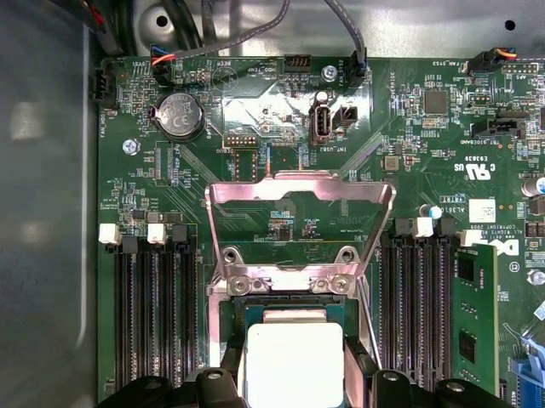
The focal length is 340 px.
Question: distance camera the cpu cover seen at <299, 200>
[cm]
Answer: 16.1

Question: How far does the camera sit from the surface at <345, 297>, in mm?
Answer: 158

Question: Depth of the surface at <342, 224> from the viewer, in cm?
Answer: 16.1

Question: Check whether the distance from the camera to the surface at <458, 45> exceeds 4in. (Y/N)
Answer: Y.

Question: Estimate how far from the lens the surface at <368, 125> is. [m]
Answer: 0.163

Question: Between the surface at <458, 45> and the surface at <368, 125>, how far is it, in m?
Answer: 0.072

